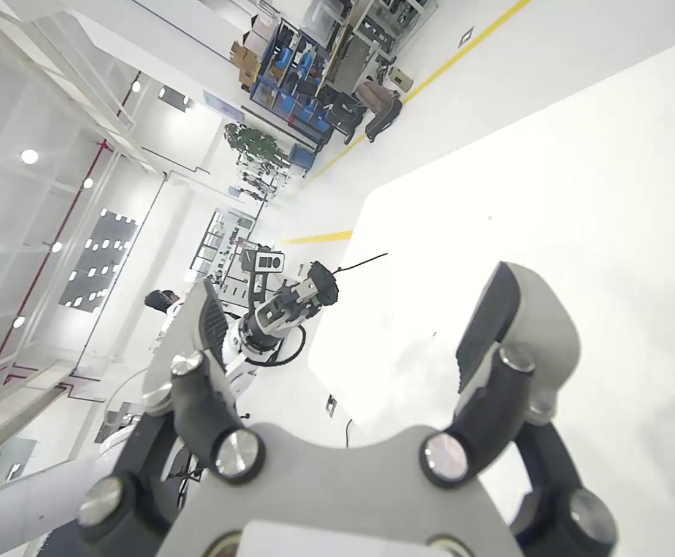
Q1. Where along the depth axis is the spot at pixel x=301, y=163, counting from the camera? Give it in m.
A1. Close to 5.105 m.

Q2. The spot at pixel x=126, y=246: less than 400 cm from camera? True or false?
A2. false

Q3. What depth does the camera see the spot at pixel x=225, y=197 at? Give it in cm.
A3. The spot at pixel x=225, y=197 sits about 688.4 cm away.

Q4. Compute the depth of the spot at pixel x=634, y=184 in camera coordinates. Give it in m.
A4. About 0.271 m from the camera.

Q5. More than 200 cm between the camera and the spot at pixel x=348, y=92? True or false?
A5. true

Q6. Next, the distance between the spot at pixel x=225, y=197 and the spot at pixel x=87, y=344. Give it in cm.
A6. About 447.8 cm.

